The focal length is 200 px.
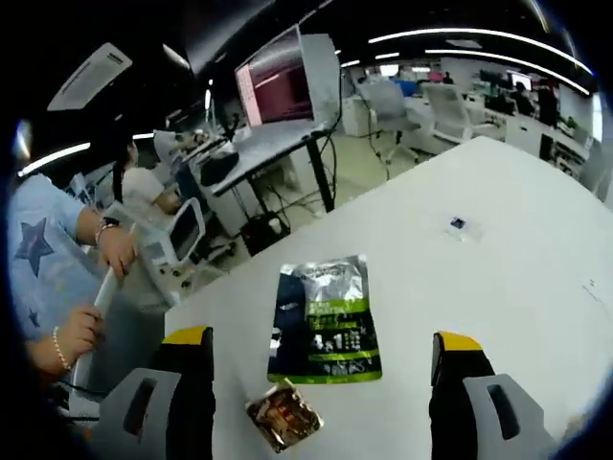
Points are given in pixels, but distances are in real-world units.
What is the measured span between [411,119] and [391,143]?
58.6cm

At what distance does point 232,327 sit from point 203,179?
245mm

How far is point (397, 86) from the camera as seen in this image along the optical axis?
1.79 m

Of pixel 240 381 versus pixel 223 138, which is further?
pixel 223 138

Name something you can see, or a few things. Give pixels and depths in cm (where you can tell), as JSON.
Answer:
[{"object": "green sachet", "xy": [327, 321], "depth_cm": 20.9}, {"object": "gold wrapper", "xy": [283, 417]}]

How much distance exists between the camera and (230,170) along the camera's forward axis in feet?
1.05

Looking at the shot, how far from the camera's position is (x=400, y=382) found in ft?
0.47

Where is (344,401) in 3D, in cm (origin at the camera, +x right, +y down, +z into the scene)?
(2.3, 14.8, 14.2)

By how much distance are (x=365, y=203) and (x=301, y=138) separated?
0.17 meters

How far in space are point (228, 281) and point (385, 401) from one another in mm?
273

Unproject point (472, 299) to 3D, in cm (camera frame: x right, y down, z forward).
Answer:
(17.6, 6.8, 17.6)

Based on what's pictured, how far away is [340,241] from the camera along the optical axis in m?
0.30

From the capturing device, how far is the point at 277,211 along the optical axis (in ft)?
5.93

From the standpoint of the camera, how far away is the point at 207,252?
1.48 meters

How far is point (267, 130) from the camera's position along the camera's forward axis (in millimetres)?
415

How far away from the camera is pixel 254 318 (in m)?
0.23

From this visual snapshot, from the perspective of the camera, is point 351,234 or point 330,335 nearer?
point 330,335

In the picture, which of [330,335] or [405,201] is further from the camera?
[405,201]
